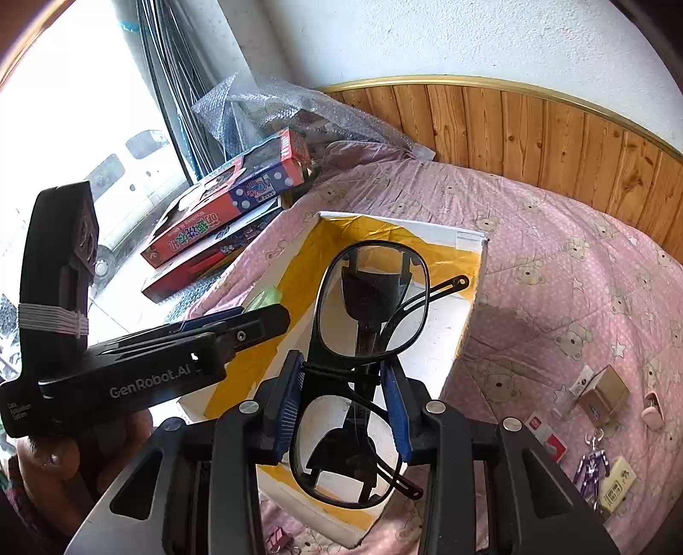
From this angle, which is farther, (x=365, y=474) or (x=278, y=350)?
(x=278, y=350)

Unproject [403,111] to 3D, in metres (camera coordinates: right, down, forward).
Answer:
(0.157, -0.450, 0.542)

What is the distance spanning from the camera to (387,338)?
0.396 ft

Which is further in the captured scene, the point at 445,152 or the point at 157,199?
the point at 157,199

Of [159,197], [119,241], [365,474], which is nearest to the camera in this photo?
[365,474]

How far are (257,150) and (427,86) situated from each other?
48.2 centimetres

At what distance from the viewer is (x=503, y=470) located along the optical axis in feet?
0.163

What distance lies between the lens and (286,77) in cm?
63.2

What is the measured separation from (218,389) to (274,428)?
24.7 cm

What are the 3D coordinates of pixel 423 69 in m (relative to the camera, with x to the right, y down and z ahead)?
(0.186, -0.497, 0.417)

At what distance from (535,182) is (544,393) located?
0.464m

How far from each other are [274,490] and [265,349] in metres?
0.194

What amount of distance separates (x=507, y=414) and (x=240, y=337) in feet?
0.928

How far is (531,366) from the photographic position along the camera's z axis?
24.9 centimetres

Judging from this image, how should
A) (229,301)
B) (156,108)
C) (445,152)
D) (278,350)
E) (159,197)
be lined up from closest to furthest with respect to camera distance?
(278,350) < (229,301) < (445,152) < (156,108) < (159,197)

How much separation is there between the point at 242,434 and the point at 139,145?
5066mm

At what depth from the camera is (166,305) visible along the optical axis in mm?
537

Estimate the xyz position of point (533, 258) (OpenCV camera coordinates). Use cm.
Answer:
(30.9, -4.9, 33.8)

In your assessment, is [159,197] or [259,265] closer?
[259,265]

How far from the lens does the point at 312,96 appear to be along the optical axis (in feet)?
1.779

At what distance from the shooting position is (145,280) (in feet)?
1.832

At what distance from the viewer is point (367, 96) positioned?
0.570 m

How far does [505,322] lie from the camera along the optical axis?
11.65 inches
